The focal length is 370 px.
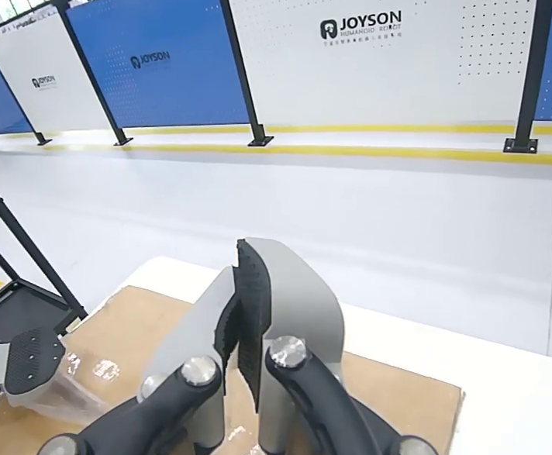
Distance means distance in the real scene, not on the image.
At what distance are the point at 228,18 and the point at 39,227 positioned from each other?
169.3 cm

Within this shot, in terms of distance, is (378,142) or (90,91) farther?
(90,91)

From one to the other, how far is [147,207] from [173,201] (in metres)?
0.159

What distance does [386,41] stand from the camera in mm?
1952

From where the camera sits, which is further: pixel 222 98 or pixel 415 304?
pixel 222 98

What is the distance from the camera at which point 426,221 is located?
5.211ft

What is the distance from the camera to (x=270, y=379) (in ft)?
0.275

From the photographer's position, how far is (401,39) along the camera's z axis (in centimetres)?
191.5

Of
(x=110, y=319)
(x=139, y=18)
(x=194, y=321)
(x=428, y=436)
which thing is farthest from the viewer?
(x=139, y=18)

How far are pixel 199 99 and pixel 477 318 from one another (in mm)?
2179

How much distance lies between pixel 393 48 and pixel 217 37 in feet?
3.413

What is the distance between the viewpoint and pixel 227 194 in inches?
81.41

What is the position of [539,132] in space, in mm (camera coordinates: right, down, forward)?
(1315, -462, 1923)

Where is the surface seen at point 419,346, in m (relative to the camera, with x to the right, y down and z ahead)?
(0.163, 0.142, 0.433)

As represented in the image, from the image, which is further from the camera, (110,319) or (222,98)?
(222,98)

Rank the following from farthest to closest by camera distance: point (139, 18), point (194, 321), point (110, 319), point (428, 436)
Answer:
point (139, 18) → point (110, 319) → point (428, 436) → point (194, 321)

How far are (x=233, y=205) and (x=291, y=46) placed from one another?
3.256 feet

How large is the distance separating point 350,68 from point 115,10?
159.3cm

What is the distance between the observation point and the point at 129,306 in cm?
34.2

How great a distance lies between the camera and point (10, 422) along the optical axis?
26.1 centimetres

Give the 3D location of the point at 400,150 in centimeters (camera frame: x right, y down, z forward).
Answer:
(65.6, -38.7, 206.2)

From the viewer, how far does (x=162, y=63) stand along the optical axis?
2.545 meters

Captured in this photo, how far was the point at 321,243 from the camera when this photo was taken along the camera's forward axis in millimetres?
1596
